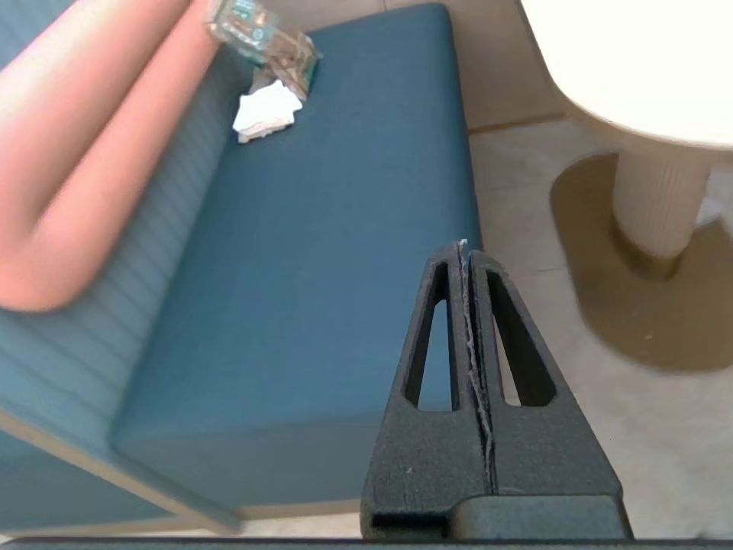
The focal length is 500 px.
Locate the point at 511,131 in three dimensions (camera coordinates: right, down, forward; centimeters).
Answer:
(43.1, -42.8, 145.1)

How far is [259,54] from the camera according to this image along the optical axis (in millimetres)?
1070

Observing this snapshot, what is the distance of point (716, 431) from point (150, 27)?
1156 mm

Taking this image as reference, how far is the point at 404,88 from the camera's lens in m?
1.02

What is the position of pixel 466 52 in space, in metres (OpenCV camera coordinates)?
(0.285, -0.638, 1.411)

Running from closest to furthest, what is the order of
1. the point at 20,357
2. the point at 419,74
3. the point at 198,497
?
the point at 20,357 → the point at 198,497 → the point at 419,74

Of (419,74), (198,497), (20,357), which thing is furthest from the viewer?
(419,74)

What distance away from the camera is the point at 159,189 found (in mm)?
852

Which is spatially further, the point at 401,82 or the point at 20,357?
the point at 401,82

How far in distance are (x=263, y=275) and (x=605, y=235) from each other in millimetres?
796

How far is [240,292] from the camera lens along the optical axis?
761 millimetres

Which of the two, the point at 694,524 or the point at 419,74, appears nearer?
the point at 694,524

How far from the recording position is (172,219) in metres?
0.87

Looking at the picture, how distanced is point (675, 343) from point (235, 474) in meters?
0.82

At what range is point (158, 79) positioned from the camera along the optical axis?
834 millimetres

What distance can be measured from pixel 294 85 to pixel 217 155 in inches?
9.24

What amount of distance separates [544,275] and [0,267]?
3.104 feet

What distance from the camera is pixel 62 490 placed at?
2.607 ft

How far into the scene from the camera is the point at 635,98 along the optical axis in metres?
0.38

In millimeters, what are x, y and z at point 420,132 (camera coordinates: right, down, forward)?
(98, -258, 900)

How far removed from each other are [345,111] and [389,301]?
51.0 centimetres

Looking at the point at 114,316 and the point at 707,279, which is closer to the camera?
the point at 114,316

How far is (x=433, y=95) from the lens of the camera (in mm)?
970
